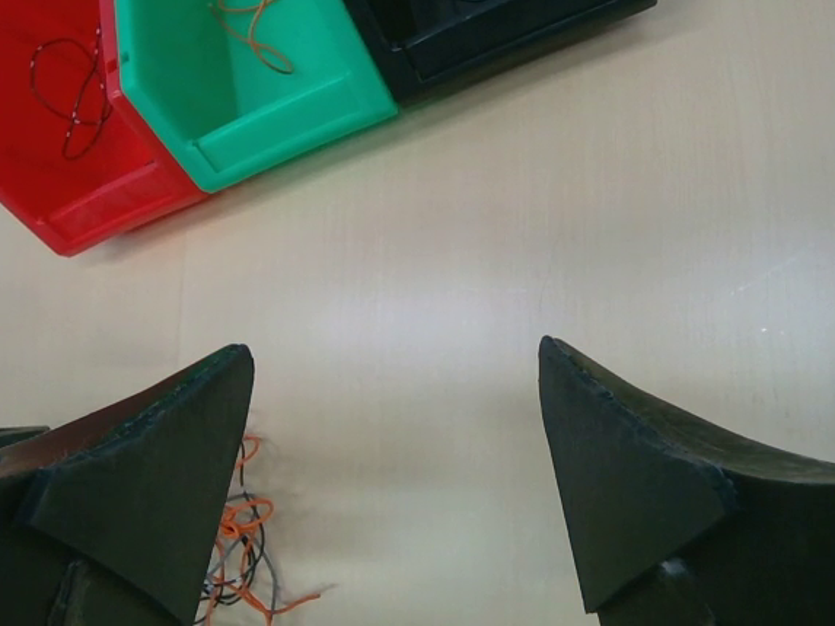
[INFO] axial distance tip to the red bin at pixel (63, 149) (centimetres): 22
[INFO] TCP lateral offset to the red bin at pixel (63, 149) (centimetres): left 22
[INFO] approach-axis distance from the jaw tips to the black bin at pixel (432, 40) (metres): 0.16
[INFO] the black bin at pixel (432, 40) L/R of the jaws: right
